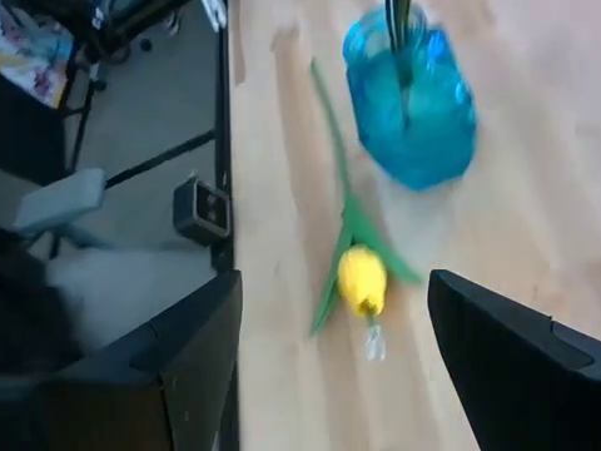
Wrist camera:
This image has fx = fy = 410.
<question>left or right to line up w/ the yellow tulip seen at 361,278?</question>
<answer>Right.</answer>
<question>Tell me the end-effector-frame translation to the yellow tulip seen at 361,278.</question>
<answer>2.4 centimetres right / 7.2 centimetres down / 14.0 centimetres forward.</answer>
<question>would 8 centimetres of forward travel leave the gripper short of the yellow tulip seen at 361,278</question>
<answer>Yep.</answer>
